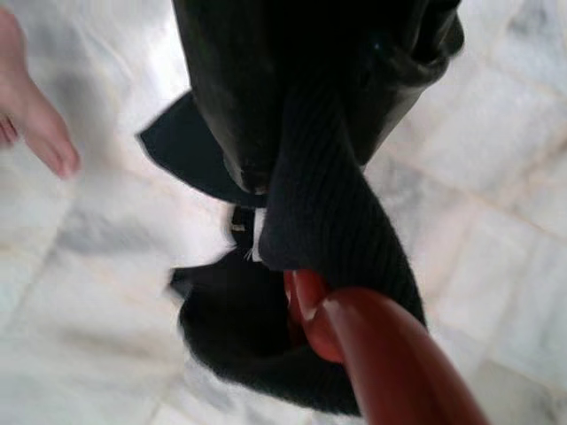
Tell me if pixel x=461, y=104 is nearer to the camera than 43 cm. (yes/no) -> no
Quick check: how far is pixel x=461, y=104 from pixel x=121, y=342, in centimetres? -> 79.4 cm
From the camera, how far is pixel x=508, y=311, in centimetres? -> 72.3 cm
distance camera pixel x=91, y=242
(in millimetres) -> 663 mm
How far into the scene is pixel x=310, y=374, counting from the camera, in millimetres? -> 68 mm
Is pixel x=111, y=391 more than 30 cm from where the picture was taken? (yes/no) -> yes
